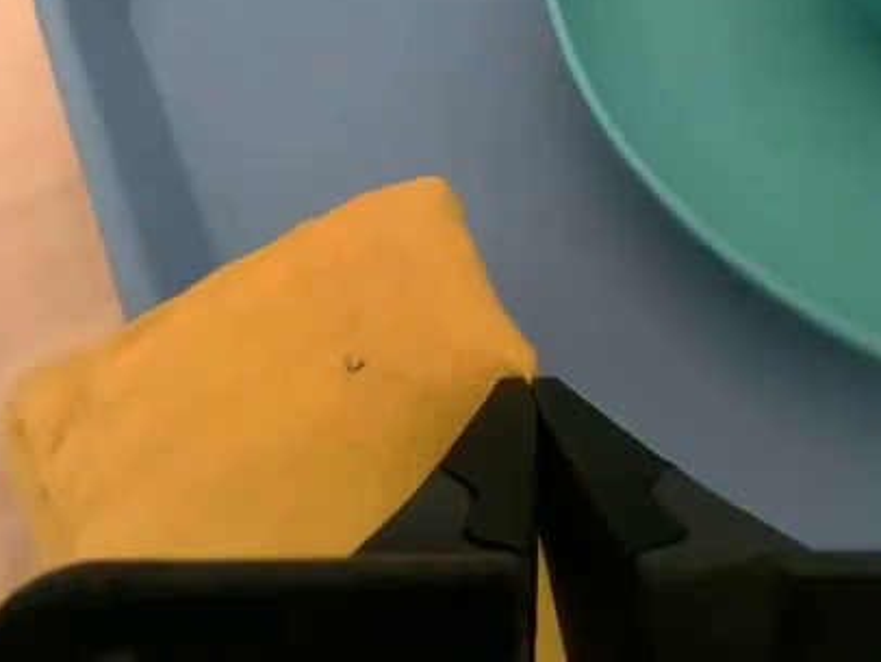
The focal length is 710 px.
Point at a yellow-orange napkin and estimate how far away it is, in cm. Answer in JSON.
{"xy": [231, 435], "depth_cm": 13.7}
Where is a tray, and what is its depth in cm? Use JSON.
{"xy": [294, 22], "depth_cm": 22.2}
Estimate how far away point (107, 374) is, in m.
0.15
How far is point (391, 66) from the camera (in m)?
0.21
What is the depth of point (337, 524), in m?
0.12
